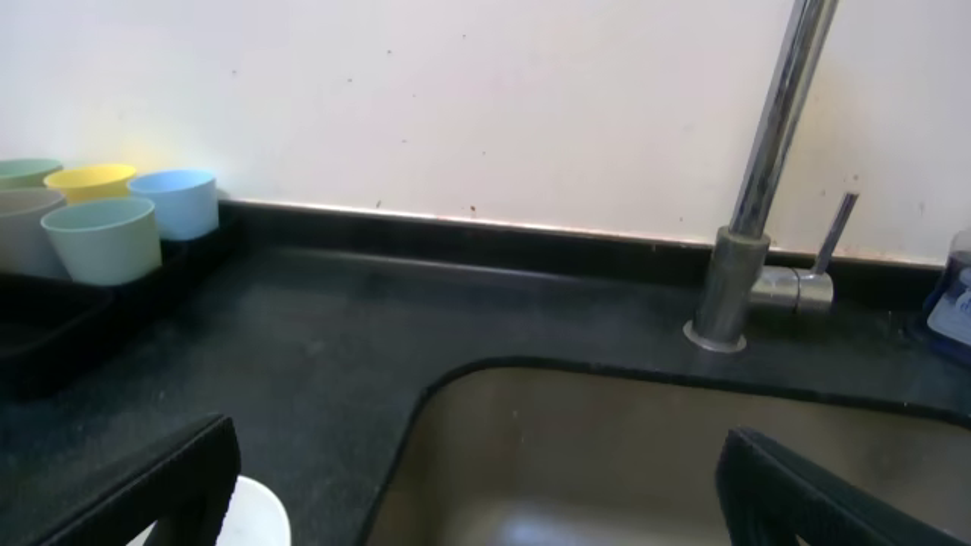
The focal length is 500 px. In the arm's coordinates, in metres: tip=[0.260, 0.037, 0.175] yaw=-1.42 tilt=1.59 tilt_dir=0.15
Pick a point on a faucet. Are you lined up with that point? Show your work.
Faucet: at (754, 228)
Spot straight below the gripper: below the image
Gap right in the image ≈ 0.198 m
Gap up in the image ≈ 0.273 m
Image right, in the arm's axes = (cos(yaw), sin(yaw)) = (cos(-1.42), sin(-1.42)) = (0.150, -0.989)
Image up, in the arm's axes = (-sin(yaw), cos(yaw)) = (0.989, 0.150)
Move = gap right × image right + gap up × image up = 0.198 × (0.150, -0.989) + 0.273 × (0.989, 0.150) = (0.300, -0.155) m
New position = tip + move = (0.260, 0.037) + (0.300, -0.155) = (0.560, -0.118) m
Distance to move = √(0.300² + (-0.155)²) = 0.338 m
Lined up (within 0.02 m)? 0.338 ≥ 0.02, so no
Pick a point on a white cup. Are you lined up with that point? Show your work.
White cup: at (251, 520)
Spot straight below the gripper: below the image
Gap right in the image ≈ -0.121 m
Gap up in the image ≈ 0.094 m
Image right, in the arm's axes = (cos(yaw), sin(yaw)) = (cos(-1.42), sin(-1.42)) = (0.150, -0.989)
Image up, in the arm's axes = (-sin(yaw), cos(yaw)) = (0.989, 0.150)
Move = gap right × image right + gap up × image up = -0.121 × (0.150, -0.989) + 0.094 × (0.989, 0.150) = (0.075, 0.134) m
New position = tip + move = (0.260, 0.037) + (0.075, 0.134) = (0.335, 0.171) m
Distance to move = √(0.075² + 0.134²) = 0.154 m
Lined up (within 0.02 m)? 0.154 ≥ 0.02, so no
